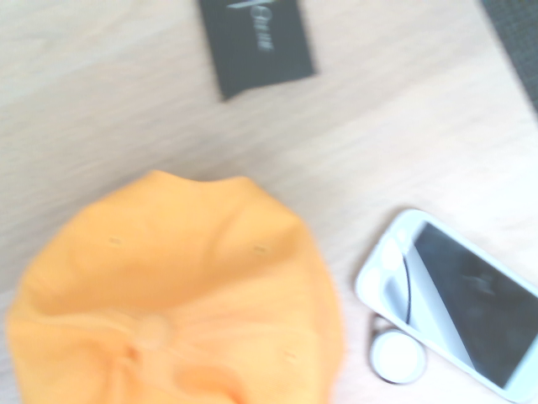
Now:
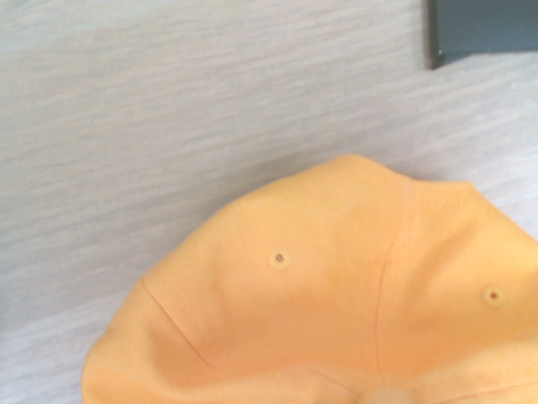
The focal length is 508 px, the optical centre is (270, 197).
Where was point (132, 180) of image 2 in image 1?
[39, 199]
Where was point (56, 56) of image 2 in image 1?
out of view
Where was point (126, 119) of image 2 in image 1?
[30, 160]
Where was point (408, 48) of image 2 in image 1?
[208, 91]
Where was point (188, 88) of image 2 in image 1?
[68, 135]
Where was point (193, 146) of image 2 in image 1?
[76, 172]
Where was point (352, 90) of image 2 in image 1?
[175, 122]
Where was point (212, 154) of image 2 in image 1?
[89, 175]
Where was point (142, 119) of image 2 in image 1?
[40, 158]
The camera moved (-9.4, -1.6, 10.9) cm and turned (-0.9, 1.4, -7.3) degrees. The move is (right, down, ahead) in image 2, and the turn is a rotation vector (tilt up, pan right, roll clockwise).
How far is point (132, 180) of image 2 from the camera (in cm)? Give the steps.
In image 1: (39, 199)
Lens distortion: small
With the camera's turn undone = (39, 199) rotated by (0.9, -1.4, 7.3) degrees = (26, 160)
Parallax in x = 26 - 132 = -106 px
Pixels from centre = 26 - 270 = -244 px
Depth = (focal length * move right - pixels from centre * move ahead) / parallax = (508 * (-9.4) - (-244) * 10.9) / (-106) = (-4775.2 - (-2659.6)) / (-106) = -2115.6 / (-106) = 20.0 cm
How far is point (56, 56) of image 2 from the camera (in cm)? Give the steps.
In image 1: out of view, so can't triangulate
Estimated depth ≈ 20.3 cm
